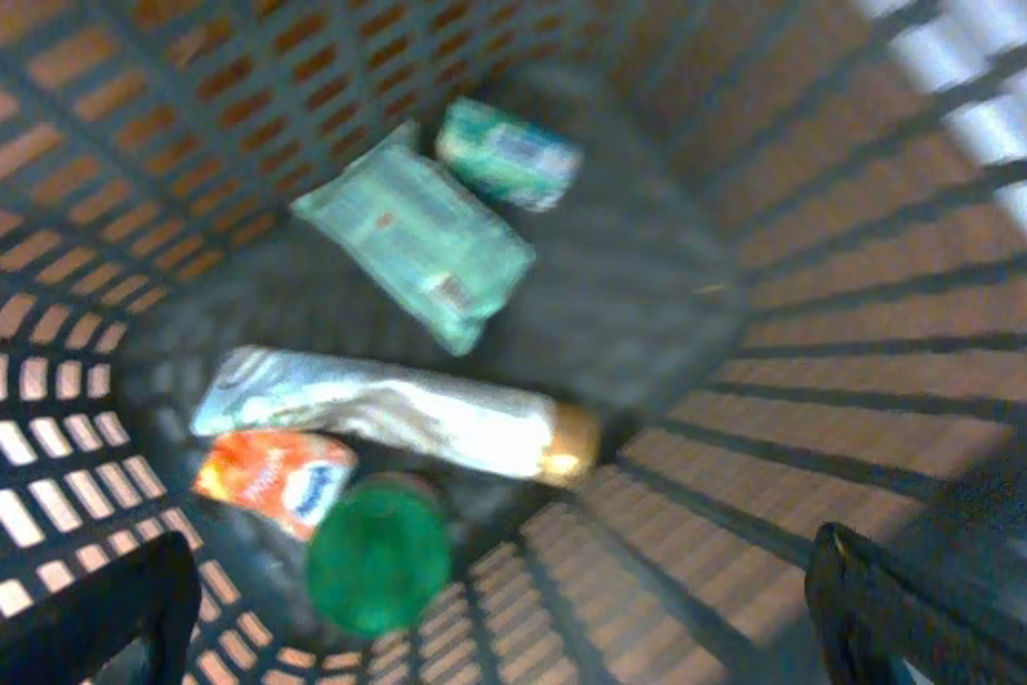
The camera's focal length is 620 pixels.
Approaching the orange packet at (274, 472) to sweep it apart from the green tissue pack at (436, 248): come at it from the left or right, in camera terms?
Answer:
right
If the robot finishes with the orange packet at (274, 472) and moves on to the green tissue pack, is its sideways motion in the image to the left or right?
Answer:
right
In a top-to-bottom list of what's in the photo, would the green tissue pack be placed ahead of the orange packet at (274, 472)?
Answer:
yes
